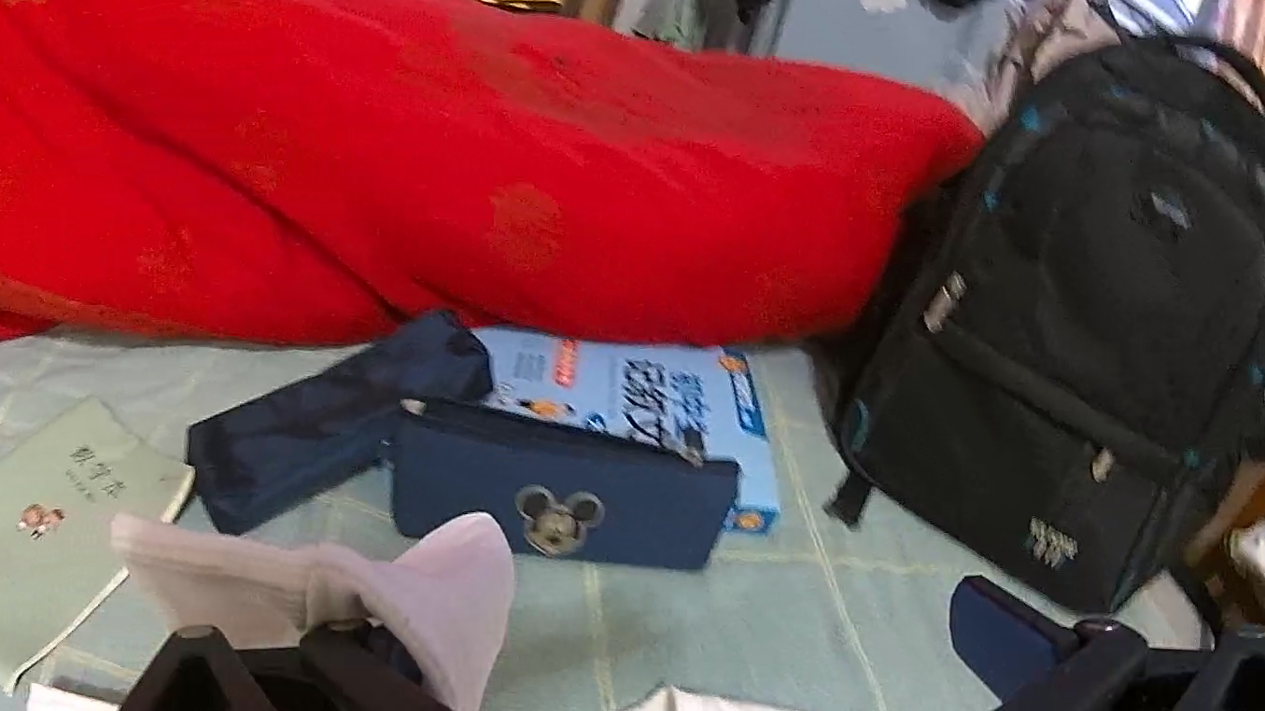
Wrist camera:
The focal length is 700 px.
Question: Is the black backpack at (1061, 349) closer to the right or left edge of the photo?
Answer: Right.

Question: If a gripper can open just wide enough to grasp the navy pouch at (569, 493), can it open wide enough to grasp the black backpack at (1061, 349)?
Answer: No.

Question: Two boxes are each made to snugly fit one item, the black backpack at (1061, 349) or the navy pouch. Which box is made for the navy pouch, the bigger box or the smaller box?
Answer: The smaller box.

